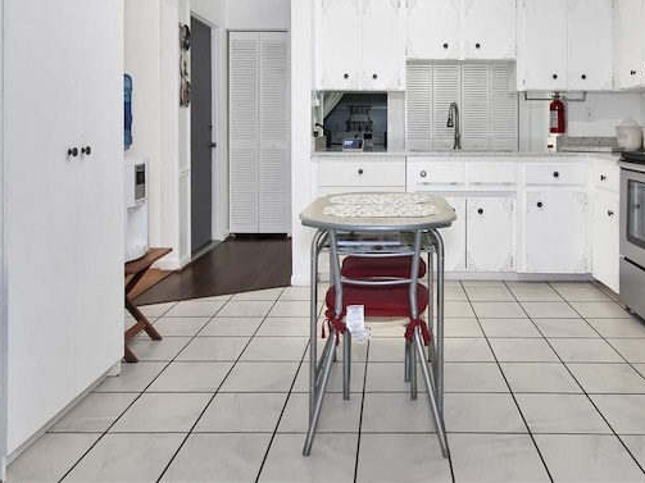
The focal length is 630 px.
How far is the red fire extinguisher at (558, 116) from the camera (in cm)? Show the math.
Endpoints: (557, 93), (557, 134)
Physical size: about 32.1 cm
Size in the image = 134 - 93 = 41 px
Depth = focal length * physical size / size in the image = 630 * 32.1 / 41 = 493.2 cm
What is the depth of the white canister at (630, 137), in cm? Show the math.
Endpoints: (629, 118), (629, 151)
Physical size: about 23.4 cm
Size in the image = 151 - 118 = 33 px
Depth = focal length * physical size / size in the image = 630 * 23.4 / 33 = 446.7 cm
